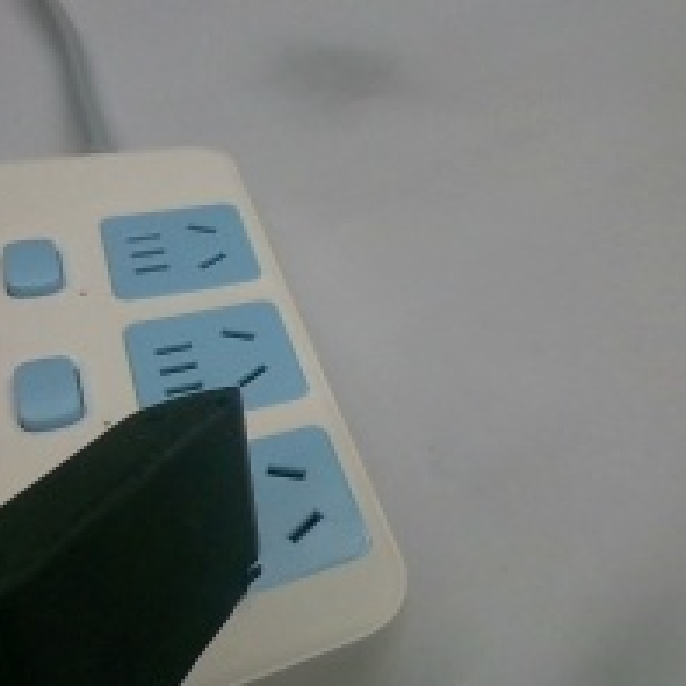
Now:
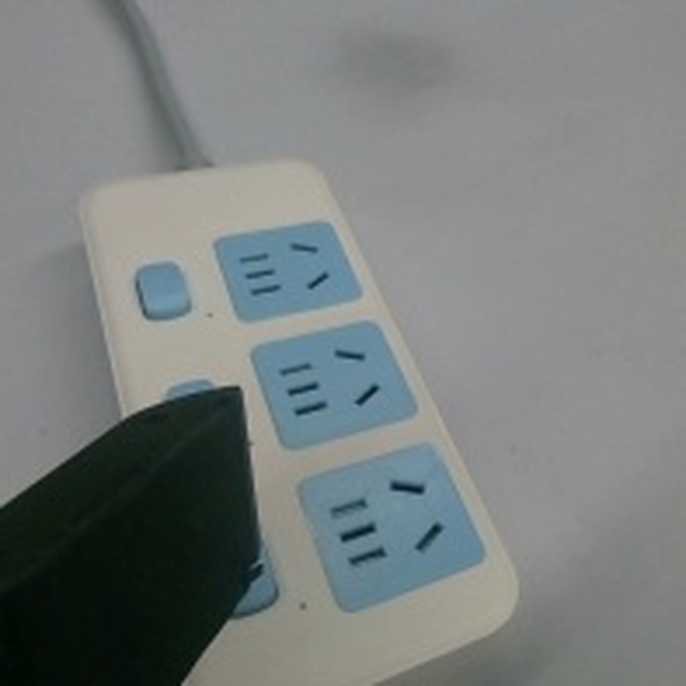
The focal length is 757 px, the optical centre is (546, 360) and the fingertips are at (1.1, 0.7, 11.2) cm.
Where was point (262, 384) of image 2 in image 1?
[132, 363]
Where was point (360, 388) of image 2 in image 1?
[245, 368]
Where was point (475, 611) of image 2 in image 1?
[354, 607]
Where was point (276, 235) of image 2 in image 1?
[173, 216]
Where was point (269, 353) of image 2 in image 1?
[145, 332]
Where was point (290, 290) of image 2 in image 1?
[180, 270]
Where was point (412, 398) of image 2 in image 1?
[304, 380]
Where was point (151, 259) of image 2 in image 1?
[25, 236]
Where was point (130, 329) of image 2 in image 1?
out of view
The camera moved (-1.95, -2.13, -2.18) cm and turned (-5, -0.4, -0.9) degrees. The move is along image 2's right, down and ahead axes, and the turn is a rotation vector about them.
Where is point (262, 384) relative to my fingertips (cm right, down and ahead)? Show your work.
Match in image 1: (132, 363)
Lens distortion: small
Without the rotation = (132, 363) rotated by (5, 0.4, 0.9) degrees = (138, 290)
Parallax in x = 138 − 262 = -124 px
Pixels from centre = 138 − 546 = -408 px
Depth = (focal length × move right − pixels from centre × move ahead) / parallax = (757 × (-1.95) − (-408) × (-2.18)) / (-124) = (-1476.15 − 889.44) / (-124) = -2365.59 / (-124) = 19.1 cm
Right of the camera = (x − centre x) × depth / focal length = (262 − 546) × 19.1 / 757 = -7.2 cm
Down from the camera = (y − centre y) × depth / focal length = (384 − 360) × 19.1 / 757 = 0.6 cm
Offset = (right, down, depth) − fingertips = (-7.2, 0.6, 19.1) − (1.1, 0.7, 11.2) = (-8.3, -0.1, 7.9) cm
If I closed now, would that point be between the fingertips? no
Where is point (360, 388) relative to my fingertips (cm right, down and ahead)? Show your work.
Match in image 1: (245, 368)
Lens distortion: small
Without the rotation = (245, 368) rotated by (5, 0.4, 0.9) degrees = (251, 297)
Parallax in x = 251 − 360 = -109 px
Pixels from centre = 251 − 546 = -295 px
Depth = (focal length × move right − pixels from centre × move ahead) / parallax = (757 × (-1.95) − (-295) × (-2.18)) / (-109) = (-1476.15 − 643.1) / (-109) = -2119.25 / (-109) = 19.4 cm
Right of the camera = (x − centre x) × depth / focal length = (360 − 546) × 19.4 / 757 = -4.8 cm
Down from the camera = (y − centre y) × depth / focal length = (388 − 360) × 19.4 / 757 = 0.7 cm
Offset = (right, down, depth) − fingertips = (-4.8, 0.7, 19.4) − (1.1, 0.7, 11.2) = (-5.9, 0.0, 8.2) cm
If I closed now, would that point be between the fingertips? no
